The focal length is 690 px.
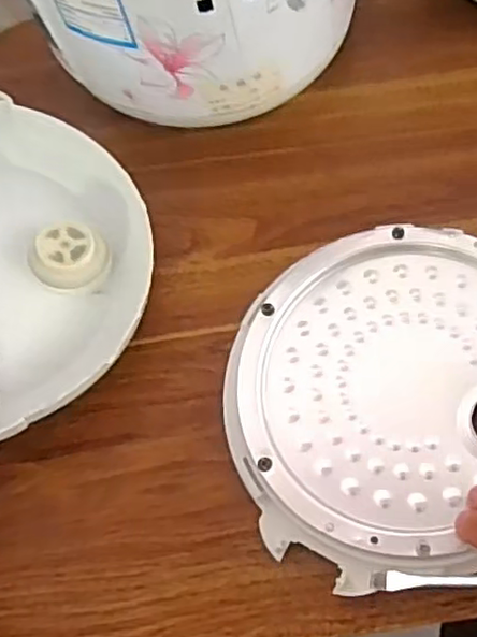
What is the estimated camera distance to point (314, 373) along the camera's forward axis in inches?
14.96

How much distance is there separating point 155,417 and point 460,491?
176 mm

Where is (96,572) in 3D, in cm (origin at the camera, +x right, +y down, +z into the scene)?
(-7.3, 13.4, 37.8)

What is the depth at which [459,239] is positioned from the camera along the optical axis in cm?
38.7

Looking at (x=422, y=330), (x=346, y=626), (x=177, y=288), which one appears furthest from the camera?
(x=177, y=288)

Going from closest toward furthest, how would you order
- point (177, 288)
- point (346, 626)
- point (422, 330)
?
point (346, 626)
point (422, 330)
point (177, 288)

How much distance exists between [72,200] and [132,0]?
0.134 meters

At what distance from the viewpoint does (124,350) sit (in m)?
0.412

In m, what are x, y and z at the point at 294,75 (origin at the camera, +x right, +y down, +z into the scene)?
(0.037, -0.153, 0.434)

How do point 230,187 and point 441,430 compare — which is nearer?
point 441,430

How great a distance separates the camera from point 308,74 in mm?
447

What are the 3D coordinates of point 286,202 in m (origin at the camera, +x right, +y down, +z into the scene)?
(0.032, -0.075, 0.446)

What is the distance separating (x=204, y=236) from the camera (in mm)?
446

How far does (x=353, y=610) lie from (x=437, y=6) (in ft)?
1.314

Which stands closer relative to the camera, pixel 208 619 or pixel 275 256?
pixel 208 619

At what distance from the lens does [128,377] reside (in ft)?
1.352

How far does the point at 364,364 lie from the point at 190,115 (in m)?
0.191

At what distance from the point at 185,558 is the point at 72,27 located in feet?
0.974

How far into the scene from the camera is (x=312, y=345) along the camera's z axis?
38.8 cm

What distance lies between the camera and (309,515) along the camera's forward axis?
34.1cm

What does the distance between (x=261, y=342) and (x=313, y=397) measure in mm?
43

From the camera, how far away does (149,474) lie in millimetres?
399

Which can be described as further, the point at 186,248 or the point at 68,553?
the point at 186,248
